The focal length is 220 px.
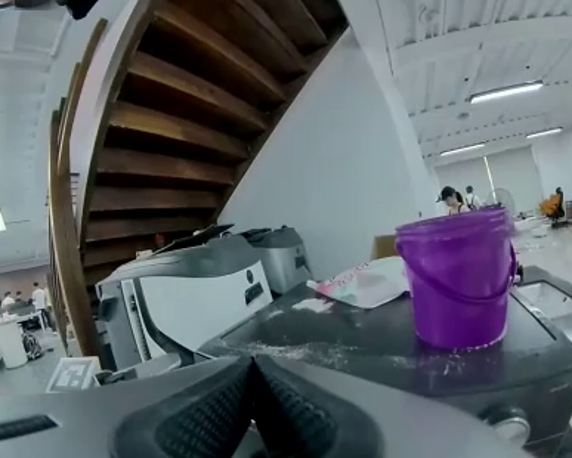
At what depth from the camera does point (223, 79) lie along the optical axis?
4.006ft

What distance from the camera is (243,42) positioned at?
1117mm

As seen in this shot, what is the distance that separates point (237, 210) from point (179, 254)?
1302 mm

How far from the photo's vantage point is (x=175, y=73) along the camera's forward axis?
96.8 centimetres

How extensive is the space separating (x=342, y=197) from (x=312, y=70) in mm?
992

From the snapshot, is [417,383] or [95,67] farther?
[95,67]

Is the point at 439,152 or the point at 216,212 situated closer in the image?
the point at 216,212

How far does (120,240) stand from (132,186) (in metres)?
0.532

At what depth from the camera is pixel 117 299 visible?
0.661 m

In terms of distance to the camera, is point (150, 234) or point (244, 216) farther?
point (244, 216)

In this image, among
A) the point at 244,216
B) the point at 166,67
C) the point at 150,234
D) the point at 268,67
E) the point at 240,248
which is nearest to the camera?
the point at 240,248

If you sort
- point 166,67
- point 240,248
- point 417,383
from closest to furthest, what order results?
point 417,383 → point 240,248 → point 166,67

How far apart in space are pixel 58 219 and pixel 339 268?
1955 mm

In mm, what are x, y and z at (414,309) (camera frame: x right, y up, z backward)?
(193, -115, -300)

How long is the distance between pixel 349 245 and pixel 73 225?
1.899m

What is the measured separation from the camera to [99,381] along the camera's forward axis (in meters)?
0.176

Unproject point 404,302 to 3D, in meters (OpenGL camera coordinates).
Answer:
(0.254, -0.150, -0.437)

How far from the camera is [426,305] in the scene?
26.8 cm

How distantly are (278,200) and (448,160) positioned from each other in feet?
13.205

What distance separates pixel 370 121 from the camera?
4.742ft

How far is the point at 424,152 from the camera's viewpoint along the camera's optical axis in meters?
3.875

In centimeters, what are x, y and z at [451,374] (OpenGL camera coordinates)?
(18.7, -15.3, -18.9)

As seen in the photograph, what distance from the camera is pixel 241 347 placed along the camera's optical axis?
1.210 ft
